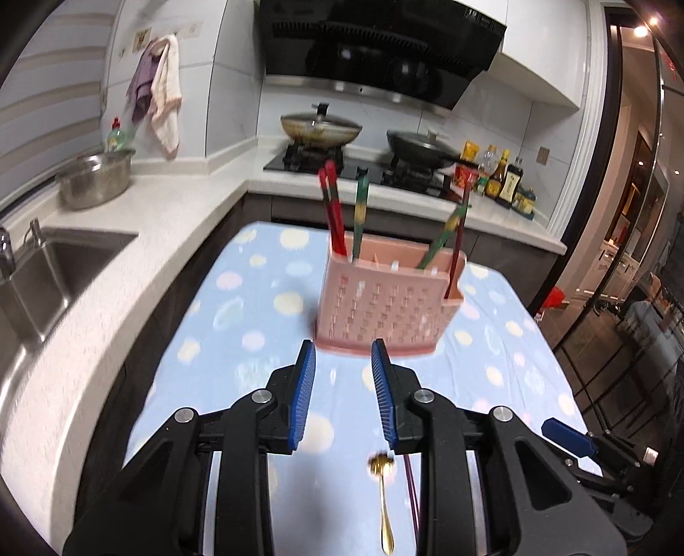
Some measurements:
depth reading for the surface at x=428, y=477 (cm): 4.7
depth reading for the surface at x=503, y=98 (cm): 98.4
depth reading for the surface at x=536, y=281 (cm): 98.7
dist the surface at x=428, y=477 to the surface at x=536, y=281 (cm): 129.3
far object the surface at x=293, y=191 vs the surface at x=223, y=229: surface at x=293, y=191
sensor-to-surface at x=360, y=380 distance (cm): 31.4
